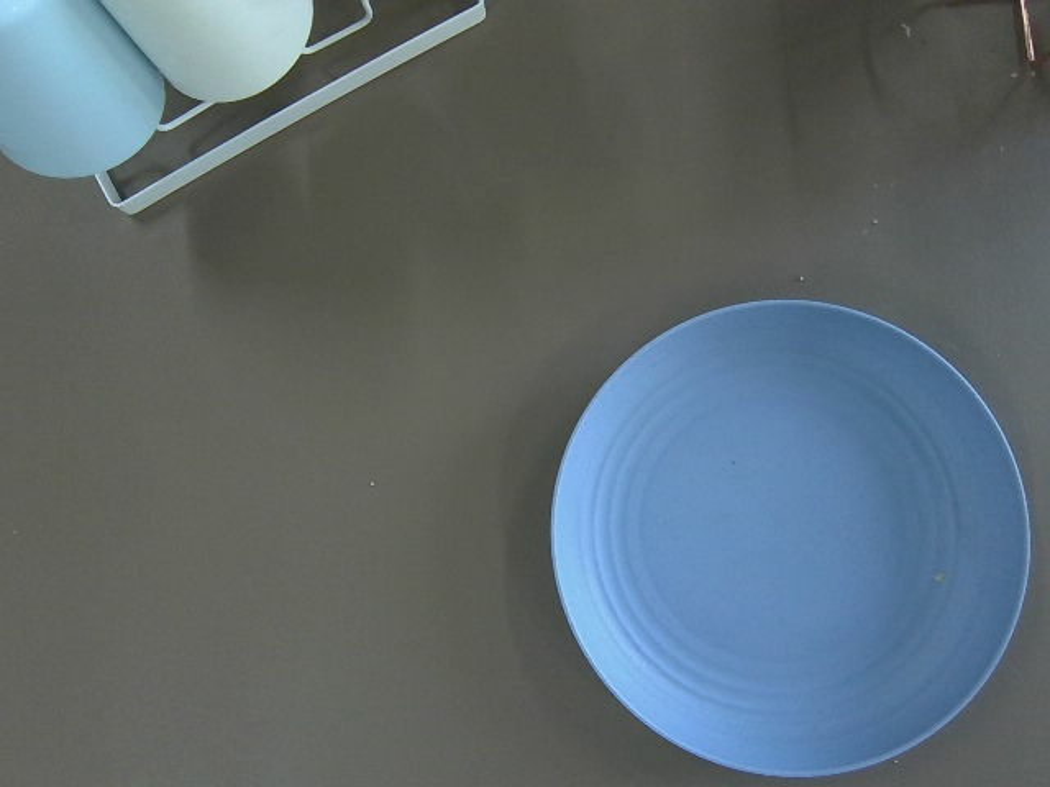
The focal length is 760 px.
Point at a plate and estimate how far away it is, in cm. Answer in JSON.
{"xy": [789, 543], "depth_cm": 38.6}
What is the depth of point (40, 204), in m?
0.43
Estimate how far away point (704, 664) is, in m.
0.38
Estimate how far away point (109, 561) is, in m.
0.41
